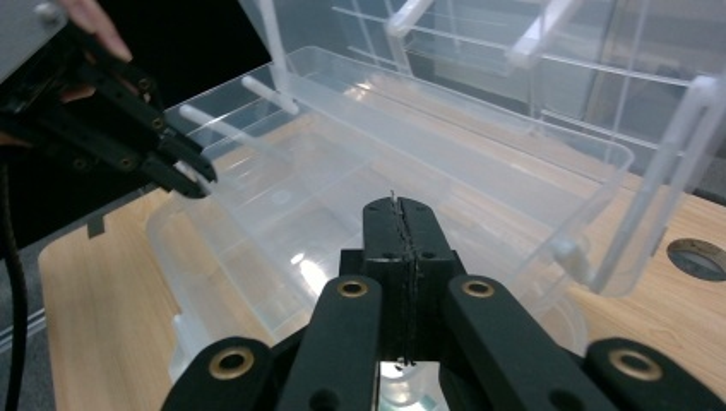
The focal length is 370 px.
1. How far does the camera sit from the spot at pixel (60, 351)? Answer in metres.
0.365 metres
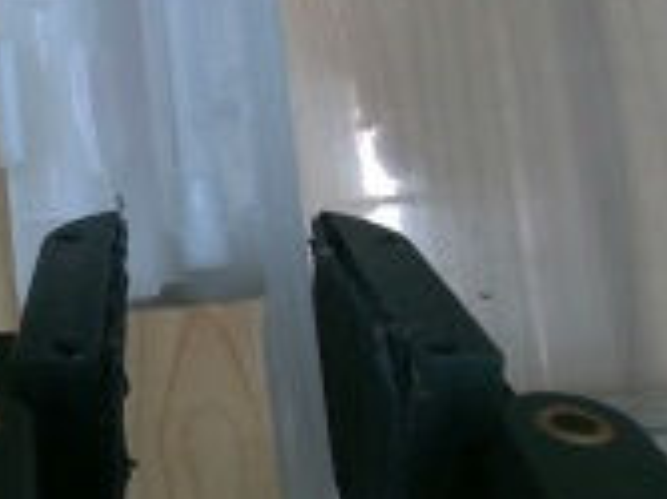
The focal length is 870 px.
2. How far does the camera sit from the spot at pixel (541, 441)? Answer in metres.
0.074 metres
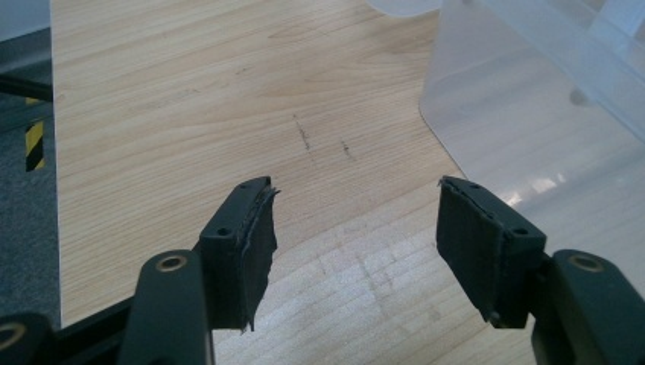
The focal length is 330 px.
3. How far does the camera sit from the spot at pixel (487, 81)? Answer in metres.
0.146 metres
